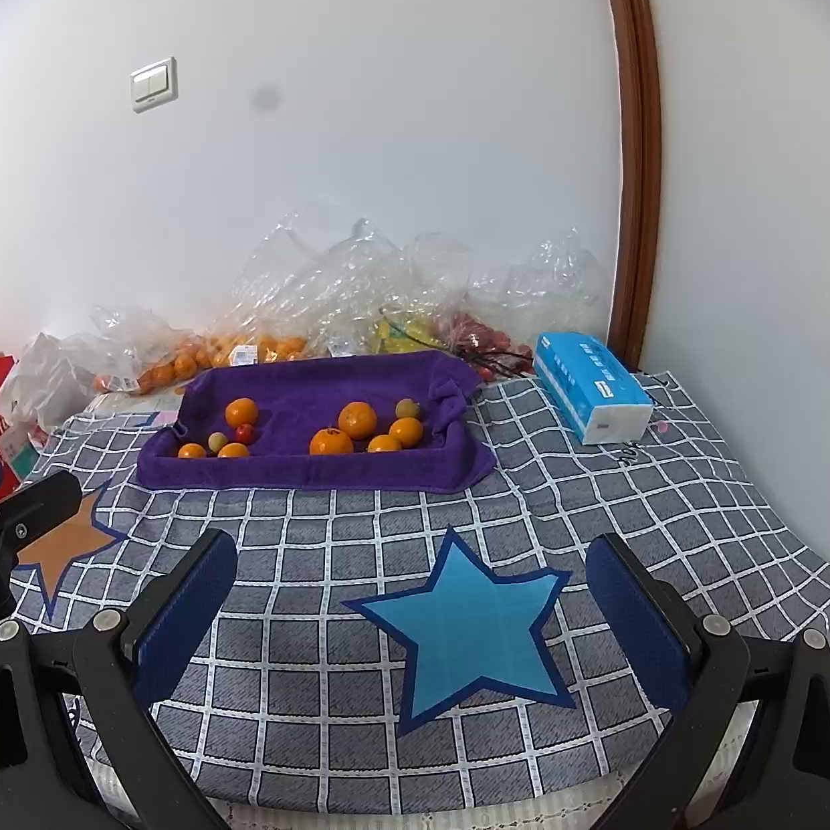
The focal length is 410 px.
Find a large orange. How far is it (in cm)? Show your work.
Position in the image: (331, 441)
Edge pixels: (310, 442), (351, 440)
Apparent size = √((351 − 310)² + (442 − 440)²) = 41 px
Actual size ≈ 4.2 cm
Distance = focal length × actual size / apparent size = 410 × 4.2 / 41 = 42.0 cm
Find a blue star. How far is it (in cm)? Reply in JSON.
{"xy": [469, 629], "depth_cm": 26.2}
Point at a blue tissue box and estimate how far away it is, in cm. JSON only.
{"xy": [598, 396], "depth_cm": 39.5}
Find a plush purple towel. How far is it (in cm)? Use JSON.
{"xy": [301, 399], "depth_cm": 52.3}
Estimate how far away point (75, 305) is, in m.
0.595
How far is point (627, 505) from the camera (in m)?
0.338
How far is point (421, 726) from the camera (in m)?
0.206
